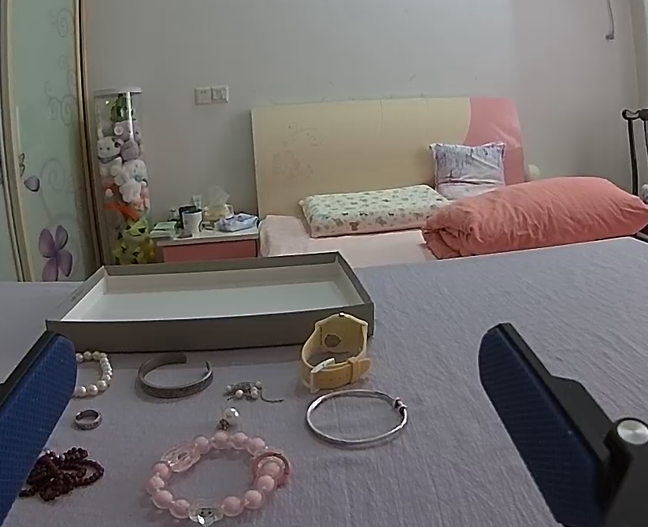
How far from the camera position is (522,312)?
19.46 inches

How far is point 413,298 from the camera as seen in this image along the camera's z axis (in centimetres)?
56.6

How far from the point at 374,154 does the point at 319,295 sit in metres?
1.980

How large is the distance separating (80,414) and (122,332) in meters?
0.120

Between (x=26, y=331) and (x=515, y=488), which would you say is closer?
(x=515, y=488)

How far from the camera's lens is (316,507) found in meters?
0.253

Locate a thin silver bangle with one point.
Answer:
(357, 417)

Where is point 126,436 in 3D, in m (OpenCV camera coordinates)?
(-0.137, 0.128, 0.315)

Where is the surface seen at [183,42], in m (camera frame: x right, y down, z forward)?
(-0.717, -1.128, 2.250)

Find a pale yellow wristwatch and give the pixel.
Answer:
(337, 352)

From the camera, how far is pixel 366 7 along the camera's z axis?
233.6 cm

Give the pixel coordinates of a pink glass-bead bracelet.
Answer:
(219, 476)

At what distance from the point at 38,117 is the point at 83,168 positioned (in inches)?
22.62

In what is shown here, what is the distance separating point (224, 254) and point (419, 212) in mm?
894

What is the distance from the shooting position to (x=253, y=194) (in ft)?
8.201

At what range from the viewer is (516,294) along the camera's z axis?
54.9 cm

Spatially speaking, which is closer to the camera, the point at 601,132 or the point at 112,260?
the point at 112,260

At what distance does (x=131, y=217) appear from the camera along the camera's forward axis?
226.4 cm

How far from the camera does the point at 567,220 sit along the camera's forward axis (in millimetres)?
1372

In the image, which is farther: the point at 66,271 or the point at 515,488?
the point at 66,271
